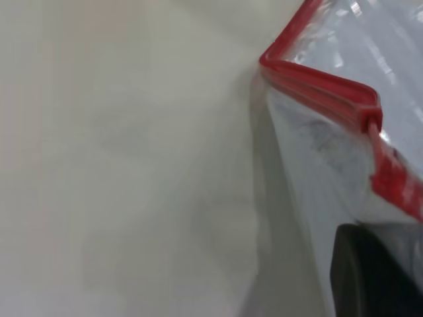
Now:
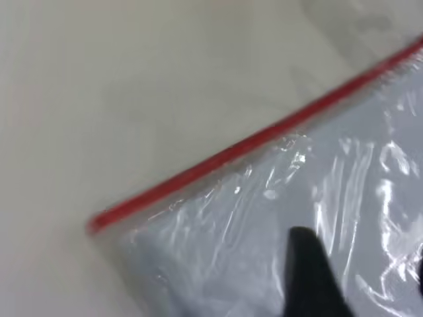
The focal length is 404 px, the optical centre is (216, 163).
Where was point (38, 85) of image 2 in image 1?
out of view
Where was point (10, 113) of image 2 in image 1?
out of view
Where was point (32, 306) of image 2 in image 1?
out of view
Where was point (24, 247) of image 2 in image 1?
out of view
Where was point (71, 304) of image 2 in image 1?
out of view
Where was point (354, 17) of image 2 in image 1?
out of view
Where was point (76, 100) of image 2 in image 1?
out of view
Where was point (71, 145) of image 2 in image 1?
out of view
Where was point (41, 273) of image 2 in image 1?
out of view
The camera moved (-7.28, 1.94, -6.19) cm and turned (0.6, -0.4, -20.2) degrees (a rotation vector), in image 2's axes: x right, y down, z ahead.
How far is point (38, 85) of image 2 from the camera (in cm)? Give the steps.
In image 1: out of view, so can't triangulate
Depth ≈ 28.5 cm
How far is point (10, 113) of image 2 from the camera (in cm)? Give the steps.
In image 1: out of view, so can't triangulate
Depth ≈ 27.2 cm
